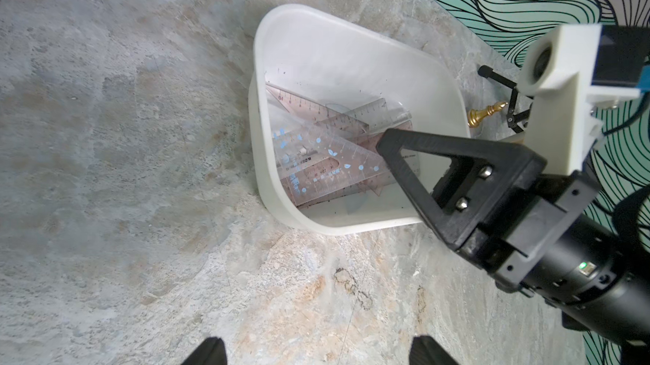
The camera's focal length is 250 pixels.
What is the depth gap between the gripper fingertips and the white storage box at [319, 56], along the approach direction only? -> Around 19.6 cm forward.
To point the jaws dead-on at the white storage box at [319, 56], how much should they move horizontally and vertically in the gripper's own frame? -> Shift 0.1 cm right and 10.2 cm up.
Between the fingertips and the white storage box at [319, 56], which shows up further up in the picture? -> In the picture, the white storage box at [319, 56] appears further up.
